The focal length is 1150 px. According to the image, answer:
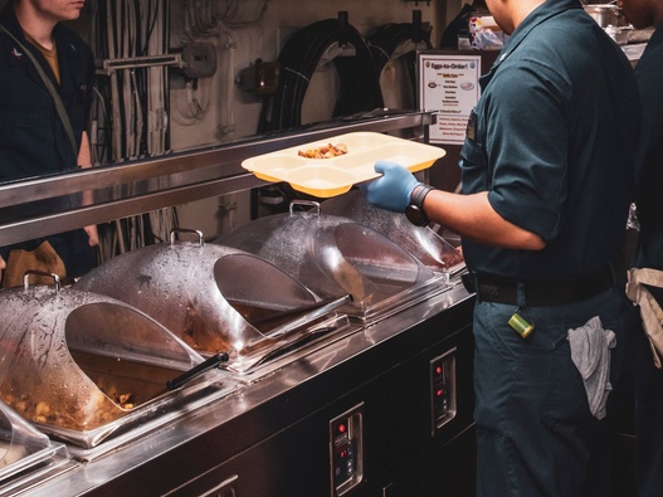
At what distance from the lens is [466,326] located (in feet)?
10.9

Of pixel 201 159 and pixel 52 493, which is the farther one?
pixel 201 159

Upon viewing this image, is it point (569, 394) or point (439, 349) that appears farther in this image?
point (439, 349)

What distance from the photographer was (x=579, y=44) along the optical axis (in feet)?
8.47

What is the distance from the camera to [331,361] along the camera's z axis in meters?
2.70

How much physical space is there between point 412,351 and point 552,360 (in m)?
0.50

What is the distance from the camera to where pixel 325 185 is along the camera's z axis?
103 inches

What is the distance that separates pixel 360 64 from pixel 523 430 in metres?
4.92

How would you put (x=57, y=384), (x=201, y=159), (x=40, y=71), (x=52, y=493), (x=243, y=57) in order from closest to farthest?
(x=52, y=493), (x=57, y=384), (x=201, y=159), (x=40, y=71), (x=243, y=57)

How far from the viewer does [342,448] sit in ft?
9.05

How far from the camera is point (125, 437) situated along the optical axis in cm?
220

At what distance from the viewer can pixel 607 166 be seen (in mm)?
2624

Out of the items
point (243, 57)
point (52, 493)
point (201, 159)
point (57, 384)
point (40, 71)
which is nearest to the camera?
point (52, 493)

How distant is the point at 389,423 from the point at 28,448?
108cm

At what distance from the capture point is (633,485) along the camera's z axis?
14.6ft

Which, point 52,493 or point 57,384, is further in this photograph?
point 57,384

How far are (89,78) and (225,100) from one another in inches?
98.3

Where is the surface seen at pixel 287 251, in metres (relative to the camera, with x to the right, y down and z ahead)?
(-0.13, 0.01, 3.31)

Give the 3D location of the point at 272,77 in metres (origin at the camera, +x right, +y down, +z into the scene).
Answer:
(-0.34, -0.99, 6.64)

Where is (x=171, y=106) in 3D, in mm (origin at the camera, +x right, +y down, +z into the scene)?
(-838, -745, 5982)

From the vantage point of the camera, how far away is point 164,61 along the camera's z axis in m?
5.66

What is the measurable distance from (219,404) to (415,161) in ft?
3.03

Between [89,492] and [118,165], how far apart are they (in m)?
1.02
